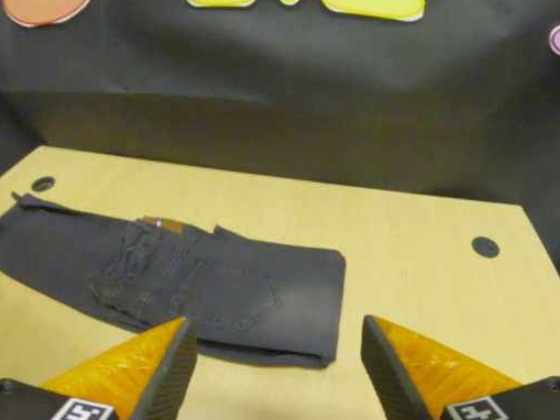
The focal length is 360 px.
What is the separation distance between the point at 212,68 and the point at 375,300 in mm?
491

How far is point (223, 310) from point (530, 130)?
596mm

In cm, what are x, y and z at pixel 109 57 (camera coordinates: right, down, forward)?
(-33.2, -32.7, 56.2)

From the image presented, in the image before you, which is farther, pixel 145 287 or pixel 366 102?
pixel 366 102

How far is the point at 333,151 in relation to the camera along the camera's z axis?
2.077 ft

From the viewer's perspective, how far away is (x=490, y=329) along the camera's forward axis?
400mm

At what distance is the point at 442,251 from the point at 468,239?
7.0 centimetres

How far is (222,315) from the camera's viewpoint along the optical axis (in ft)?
1.249

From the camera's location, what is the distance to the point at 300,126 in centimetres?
60.8

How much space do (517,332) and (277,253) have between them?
0.376 meters

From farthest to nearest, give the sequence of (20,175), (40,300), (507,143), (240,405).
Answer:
1. (20,175)
2. (507,143)
3. (40,300)
4. (240,405)

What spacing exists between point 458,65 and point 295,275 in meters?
0.430

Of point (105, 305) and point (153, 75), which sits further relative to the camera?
point (153, 75)

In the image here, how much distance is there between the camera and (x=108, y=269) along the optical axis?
421 millimetres

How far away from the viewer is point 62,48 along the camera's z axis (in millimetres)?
563

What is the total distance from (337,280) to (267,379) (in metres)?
0.170

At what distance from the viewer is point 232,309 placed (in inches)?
15.32

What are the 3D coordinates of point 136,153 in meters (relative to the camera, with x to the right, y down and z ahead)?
(-0.323, -0.140, 0.737)

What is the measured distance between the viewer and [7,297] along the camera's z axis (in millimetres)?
387

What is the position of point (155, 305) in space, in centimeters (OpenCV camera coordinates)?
(-14.4, 12.8, 38.0)

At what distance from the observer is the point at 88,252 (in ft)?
1.527

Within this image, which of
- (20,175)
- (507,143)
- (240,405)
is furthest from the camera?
(20,175)

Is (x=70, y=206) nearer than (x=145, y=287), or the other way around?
(x=145, y=287)
